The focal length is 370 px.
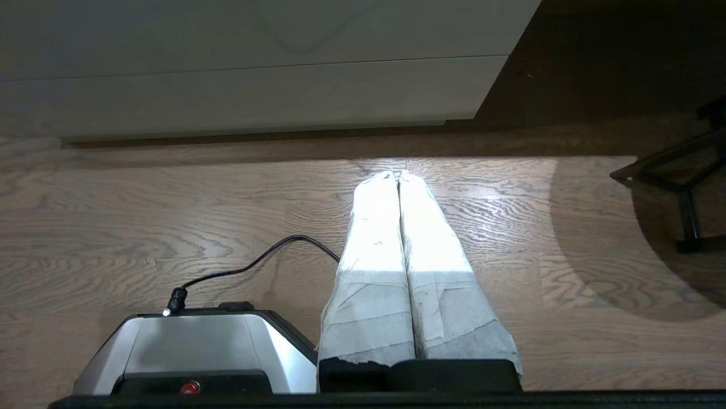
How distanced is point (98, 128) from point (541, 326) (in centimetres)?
111.2

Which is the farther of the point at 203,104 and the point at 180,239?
the point at 180,239

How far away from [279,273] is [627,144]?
35.83 inches

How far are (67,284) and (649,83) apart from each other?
155.3 centimetres

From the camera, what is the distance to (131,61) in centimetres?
57.0

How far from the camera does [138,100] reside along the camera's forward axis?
0.700 meters

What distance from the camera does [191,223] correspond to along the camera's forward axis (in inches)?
36.00

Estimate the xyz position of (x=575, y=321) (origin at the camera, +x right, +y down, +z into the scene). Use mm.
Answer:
(482, 264, 821)

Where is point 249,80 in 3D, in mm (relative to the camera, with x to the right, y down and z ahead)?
(-202, -219, 641)

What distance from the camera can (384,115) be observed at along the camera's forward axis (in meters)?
0.796

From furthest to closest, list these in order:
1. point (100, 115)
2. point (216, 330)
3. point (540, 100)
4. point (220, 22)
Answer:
point (540, 100) > point (100, 115) > point (216, 330) > point (220, 22)

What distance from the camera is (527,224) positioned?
86.6 cm

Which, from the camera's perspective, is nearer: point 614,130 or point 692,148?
point 692,148

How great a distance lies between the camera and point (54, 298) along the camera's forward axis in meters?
0.896

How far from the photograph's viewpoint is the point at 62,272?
35.74 inches

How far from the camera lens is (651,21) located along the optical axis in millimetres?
949

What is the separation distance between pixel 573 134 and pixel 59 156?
4.389 ft

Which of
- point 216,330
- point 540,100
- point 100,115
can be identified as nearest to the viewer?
point 216,330

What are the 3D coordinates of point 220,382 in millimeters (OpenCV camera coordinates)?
(-239, 294, 604)

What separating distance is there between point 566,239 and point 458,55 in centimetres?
53.2

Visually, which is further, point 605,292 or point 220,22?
point 605,292

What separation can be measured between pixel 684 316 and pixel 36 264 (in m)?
1.561

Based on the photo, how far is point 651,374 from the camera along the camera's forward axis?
0.792 meters
